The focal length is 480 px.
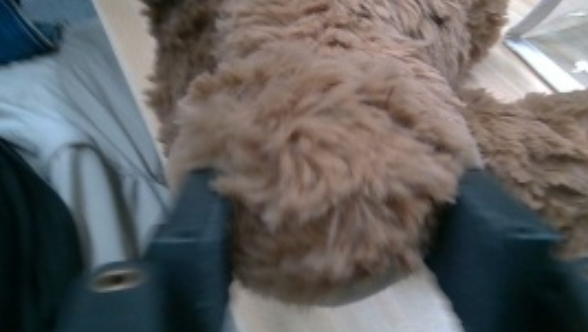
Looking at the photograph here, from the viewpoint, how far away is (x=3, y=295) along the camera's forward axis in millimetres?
207

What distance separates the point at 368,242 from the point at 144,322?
0.127 feet

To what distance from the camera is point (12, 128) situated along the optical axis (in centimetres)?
30.0

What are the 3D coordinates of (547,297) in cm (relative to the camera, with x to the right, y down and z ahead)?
(3.8, 2.0, 7.2)

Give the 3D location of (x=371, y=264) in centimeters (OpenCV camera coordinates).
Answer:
(1.3, 1.7, 8.2)

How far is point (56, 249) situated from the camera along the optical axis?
239 mm

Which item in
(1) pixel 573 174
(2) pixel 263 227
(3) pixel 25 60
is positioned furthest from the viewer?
(3) pixel 25 60

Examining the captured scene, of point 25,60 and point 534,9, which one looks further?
point 25,60

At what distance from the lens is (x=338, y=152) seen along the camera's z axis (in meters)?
0.083

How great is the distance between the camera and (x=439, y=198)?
8.4cm

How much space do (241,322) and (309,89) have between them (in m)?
0.127

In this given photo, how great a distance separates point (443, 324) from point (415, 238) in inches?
4.73

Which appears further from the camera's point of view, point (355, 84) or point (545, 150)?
point (545, 150)

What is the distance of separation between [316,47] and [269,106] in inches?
0.88

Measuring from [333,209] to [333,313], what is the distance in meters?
0.121

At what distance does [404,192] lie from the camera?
0.083 meters

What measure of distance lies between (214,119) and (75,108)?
12.42 inches

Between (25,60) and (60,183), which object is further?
(25,60)

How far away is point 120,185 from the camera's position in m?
0.304

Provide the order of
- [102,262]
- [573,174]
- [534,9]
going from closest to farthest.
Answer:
1. [573,174]
2. [102,262]
3. [534,9]

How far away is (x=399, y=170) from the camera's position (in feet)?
0.272

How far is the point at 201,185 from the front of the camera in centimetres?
8.7

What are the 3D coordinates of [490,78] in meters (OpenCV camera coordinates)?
(0.113, -0.051, 0.275)
